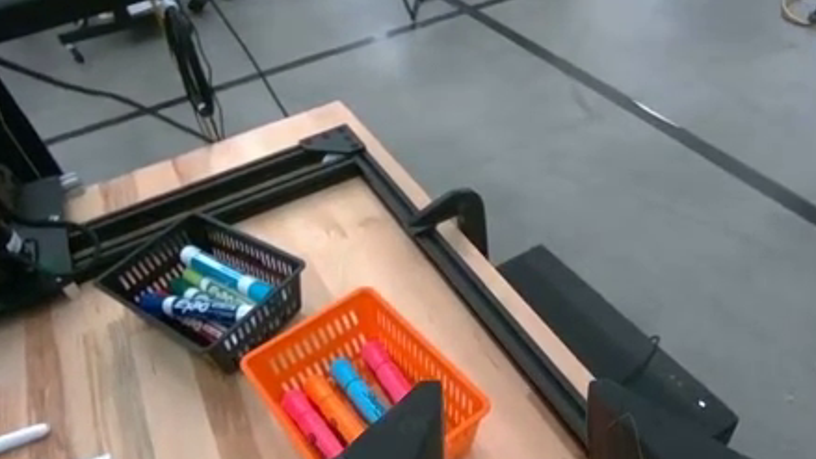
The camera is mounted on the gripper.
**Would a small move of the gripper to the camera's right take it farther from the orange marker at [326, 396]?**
yes

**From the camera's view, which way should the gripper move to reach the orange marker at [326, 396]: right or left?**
left

